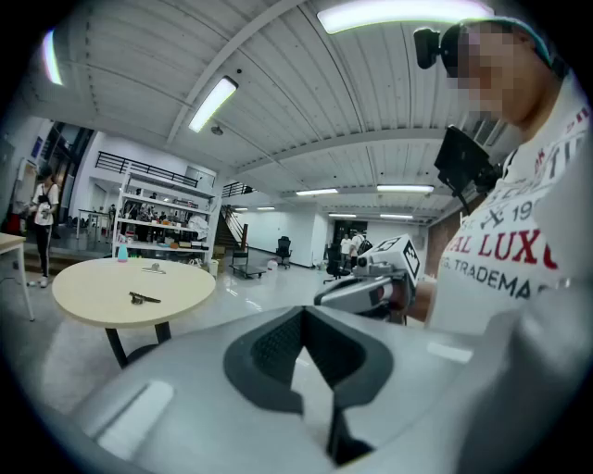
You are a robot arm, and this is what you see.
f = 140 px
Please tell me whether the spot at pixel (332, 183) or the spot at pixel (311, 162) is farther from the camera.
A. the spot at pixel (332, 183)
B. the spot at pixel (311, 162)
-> A
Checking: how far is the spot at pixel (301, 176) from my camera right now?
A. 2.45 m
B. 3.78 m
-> B
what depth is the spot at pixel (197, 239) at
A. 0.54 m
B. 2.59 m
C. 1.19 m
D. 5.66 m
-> B
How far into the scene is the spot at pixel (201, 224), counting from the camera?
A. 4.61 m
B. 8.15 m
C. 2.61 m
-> C
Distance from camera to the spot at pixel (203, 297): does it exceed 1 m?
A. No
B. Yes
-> A
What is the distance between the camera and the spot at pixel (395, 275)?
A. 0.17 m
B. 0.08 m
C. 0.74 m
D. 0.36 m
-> A
